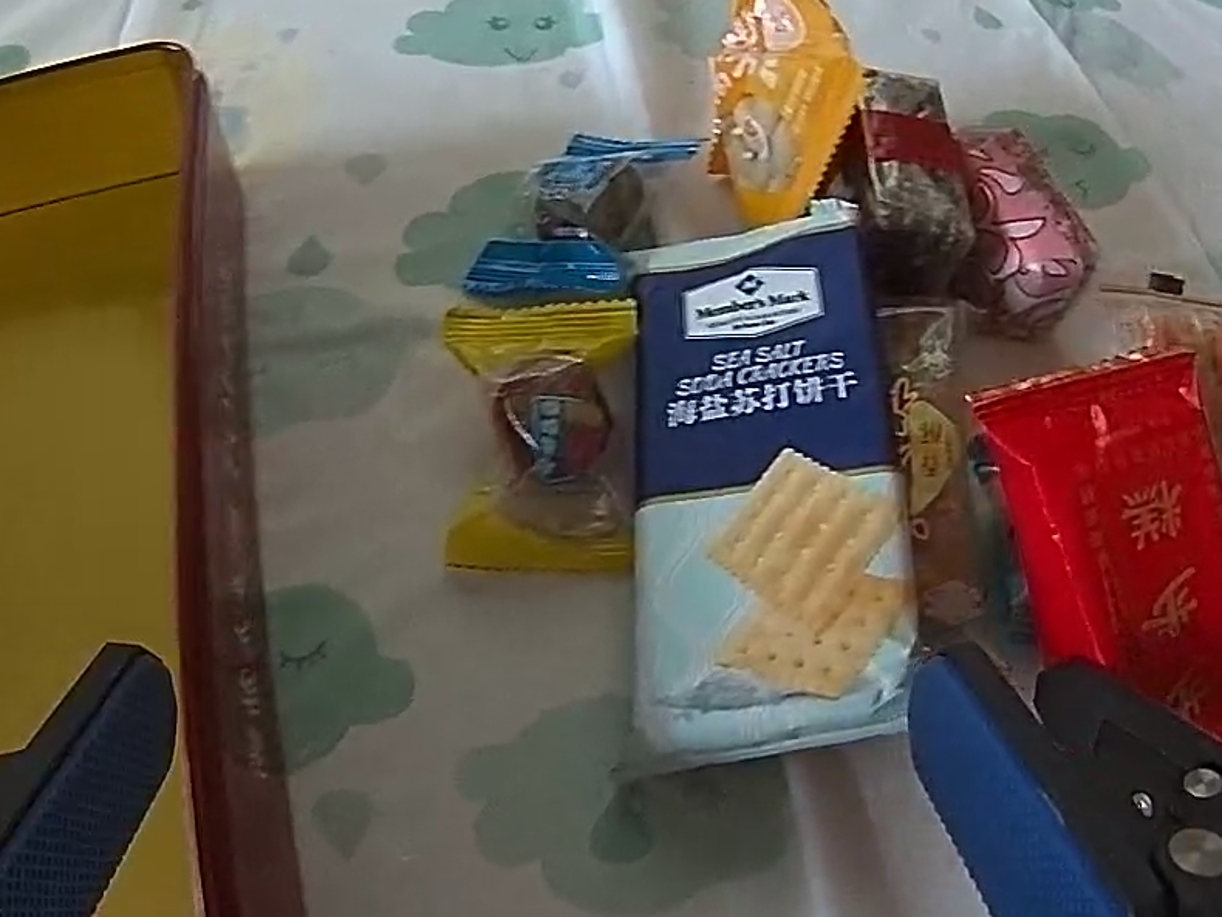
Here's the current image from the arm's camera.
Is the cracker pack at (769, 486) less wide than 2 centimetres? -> No.
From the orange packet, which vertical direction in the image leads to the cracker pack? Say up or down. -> Down.
